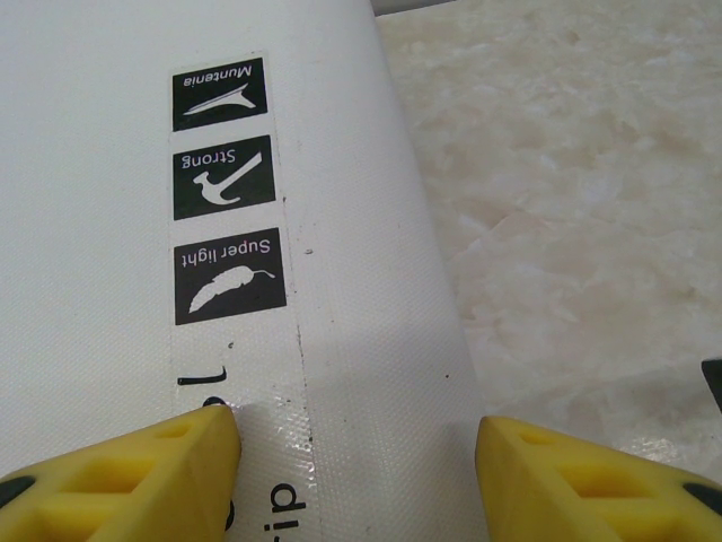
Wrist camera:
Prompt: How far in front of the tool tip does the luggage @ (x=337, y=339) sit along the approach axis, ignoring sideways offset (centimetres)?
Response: 3 cm forward.

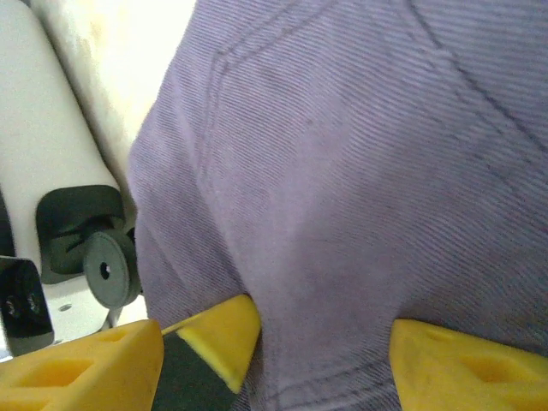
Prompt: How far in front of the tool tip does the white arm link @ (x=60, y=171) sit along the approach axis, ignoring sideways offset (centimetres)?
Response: 18 cm forward.

